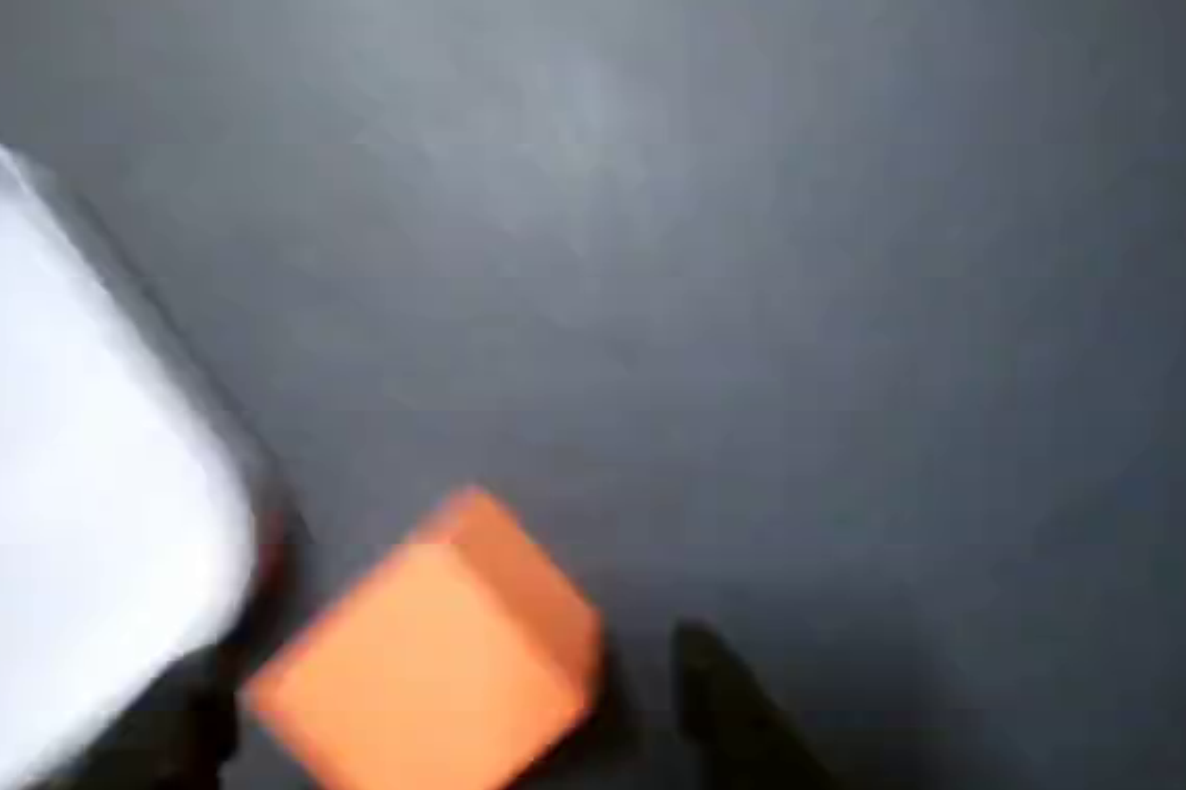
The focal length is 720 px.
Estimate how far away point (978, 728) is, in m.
0.121
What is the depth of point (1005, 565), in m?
0.119
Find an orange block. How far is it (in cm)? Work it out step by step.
Location: (451, 665)
Edges: (358, 586), (523, 768)
Span in pixels = √((523 − 358)² + (768 − 586)²) = 246 px
True span ≈ 3.0 cm
Distance = focal length × true span ÷ span in pixels = 720 × 3.0 ÷ 246 = 8.8 cm
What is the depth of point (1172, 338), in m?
0.115
